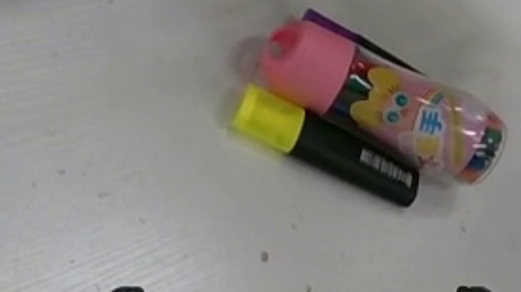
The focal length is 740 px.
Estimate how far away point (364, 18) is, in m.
0.451
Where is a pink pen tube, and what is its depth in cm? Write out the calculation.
Location: (436, 124)
Endpoints: (267, 43), (499, 155)
Span in the image = √((499 - 267)² + (155 - 43)²) = 258 px
Physical span ≈ 13.4 cm
Depth = focal length × physical span / span in the image = 740 × 13.4 / 258 = 38.4 cm
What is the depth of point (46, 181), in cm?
31.8
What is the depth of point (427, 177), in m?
0.418
